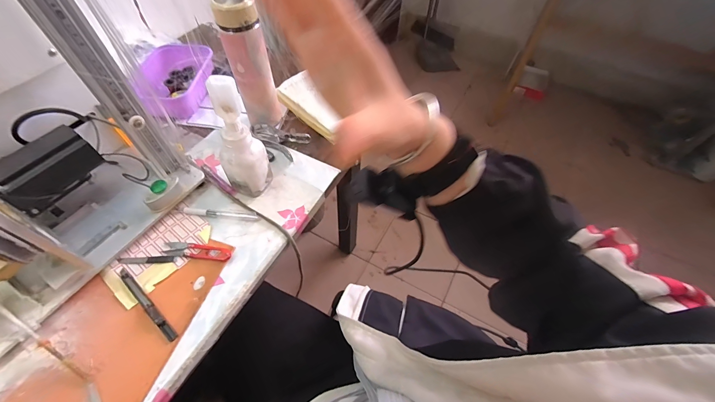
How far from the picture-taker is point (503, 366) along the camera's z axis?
19.9 cm

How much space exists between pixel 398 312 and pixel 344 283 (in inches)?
28.27

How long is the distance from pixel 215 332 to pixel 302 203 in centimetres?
22.3

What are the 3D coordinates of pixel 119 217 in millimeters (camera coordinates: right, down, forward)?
(-361, 25, 473)

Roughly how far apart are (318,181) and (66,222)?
1.266 feet

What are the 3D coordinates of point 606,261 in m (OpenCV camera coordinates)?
(0.194, 0.047, 0.242)

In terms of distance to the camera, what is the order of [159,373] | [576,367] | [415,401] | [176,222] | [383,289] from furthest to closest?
[383,289]
[176,222]
[159,373]
[415,401]
[576,367]

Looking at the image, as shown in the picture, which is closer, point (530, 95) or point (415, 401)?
point (415, 401)

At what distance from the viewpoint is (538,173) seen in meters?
0.272

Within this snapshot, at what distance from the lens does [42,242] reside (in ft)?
1.150

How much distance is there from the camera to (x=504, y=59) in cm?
168.0

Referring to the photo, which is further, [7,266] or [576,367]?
[7,266]

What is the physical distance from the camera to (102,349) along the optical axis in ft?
1.267

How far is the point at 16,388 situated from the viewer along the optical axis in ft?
1.197

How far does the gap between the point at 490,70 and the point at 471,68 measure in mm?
104

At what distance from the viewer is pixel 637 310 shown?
0.700 ft

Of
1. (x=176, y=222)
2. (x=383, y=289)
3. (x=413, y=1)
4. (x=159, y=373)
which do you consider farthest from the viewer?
(x=413, y=1)

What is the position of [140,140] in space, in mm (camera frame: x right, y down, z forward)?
(-316, -89, 454)

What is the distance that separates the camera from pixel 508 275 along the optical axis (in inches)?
11.82

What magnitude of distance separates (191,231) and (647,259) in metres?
1.796

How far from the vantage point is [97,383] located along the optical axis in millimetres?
366

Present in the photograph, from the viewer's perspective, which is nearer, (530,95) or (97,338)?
(97,338)

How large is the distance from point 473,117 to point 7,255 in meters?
1.681
